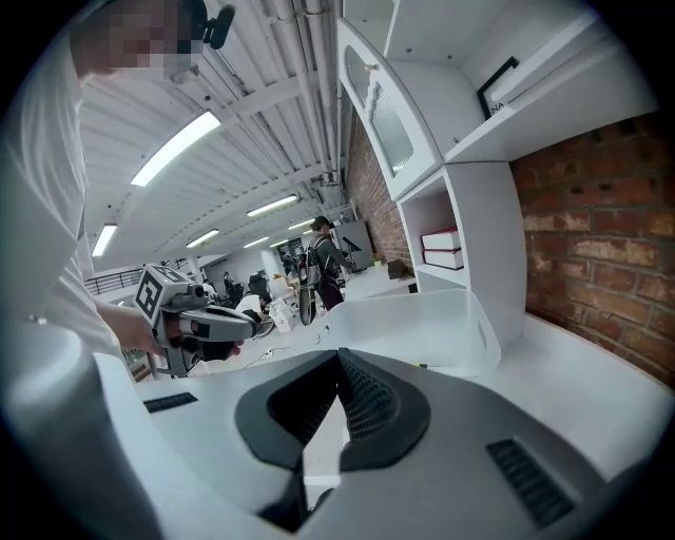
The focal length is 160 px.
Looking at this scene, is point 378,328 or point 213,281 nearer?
point 378,328

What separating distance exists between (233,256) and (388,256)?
173.37 inches

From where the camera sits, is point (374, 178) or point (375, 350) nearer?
point (375, 350)

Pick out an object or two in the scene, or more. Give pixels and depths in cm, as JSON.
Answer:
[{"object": "box", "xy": [421, 316], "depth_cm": 38.3}]

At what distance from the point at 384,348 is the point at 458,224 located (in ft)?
1.333

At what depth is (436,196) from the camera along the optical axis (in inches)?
19.96

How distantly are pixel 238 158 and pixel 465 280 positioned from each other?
2959 millimetres

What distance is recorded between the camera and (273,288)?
3.588 metres

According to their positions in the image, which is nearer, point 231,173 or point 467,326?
point 467,326

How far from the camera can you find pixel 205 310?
20.3cm

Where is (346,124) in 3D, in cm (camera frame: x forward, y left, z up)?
(154.5, -10.0, 179.6)

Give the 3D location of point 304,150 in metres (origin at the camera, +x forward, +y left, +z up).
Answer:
(2.313, 0.582, 2.074)

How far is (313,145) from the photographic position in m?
2.247

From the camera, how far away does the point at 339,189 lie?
3.748 meters

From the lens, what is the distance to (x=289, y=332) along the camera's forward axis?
2638 mm

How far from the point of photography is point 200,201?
2.439 m

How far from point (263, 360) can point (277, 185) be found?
3.222 metres

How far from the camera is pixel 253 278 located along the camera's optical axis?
3646mm
